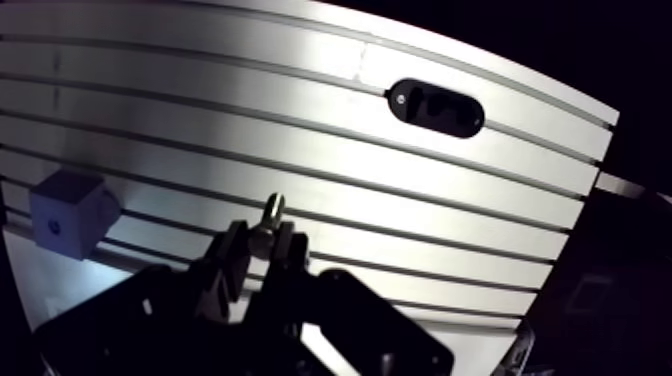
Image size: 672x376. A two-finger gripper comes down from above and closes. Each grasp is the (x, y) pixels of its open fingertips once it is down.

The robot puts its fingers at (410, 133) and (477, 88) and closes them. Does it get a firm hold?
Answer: Yes

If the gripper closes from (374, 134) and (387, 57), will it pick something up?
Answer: No

